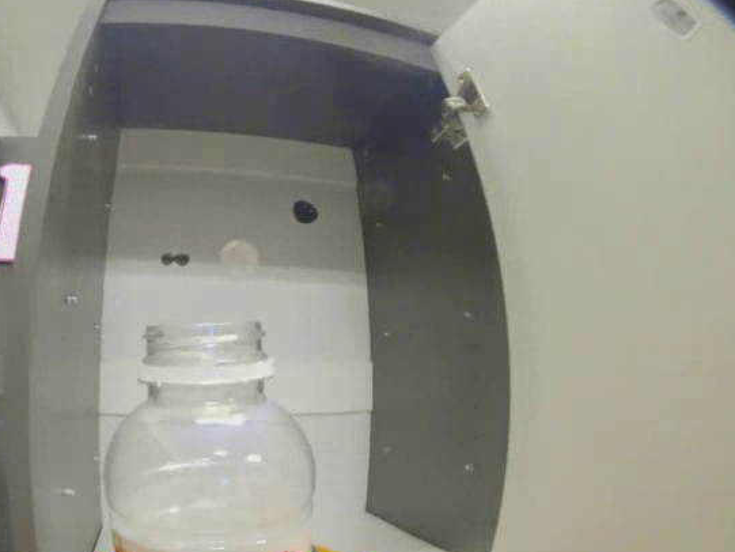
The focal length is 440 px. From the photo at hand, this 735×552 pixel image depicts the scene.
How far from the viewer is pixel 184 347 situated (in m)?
0.10

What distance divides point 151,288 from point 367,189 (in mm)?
360

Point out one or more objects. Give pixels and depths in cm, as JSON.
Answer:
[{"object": "open grey cabinet", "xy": [434, 350], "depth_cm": 48.7}]

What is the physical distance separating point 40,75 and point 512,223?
9.479 feet

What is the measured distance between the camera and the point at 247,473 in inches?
3.74

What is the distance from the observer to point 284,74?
0.48 meters

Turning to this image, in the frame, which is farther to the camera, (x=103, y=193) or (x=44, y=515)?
(x=103, y=193)

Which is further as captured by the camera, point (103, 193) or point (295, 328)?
point (295, 328)

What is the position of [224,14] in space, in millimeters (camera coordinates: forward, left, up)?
(380, 117, 330)

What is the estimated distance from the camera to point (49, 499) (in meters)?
0.18

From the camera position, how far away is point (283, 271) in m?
0.60

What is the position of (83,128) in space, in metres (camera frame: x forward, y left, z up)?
(0.298, 0.228, 0.157)

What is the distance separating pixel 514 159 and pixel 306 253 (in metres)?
0.35

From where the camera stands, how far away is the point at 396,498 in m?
0.49

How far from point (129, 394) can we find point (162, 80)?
44.9 centimetres

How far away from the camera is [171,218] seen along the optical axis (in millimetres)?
538

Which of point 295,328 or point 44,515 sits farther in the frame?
point 295,328

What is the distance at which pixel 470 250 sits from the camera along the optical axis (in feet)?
1.45
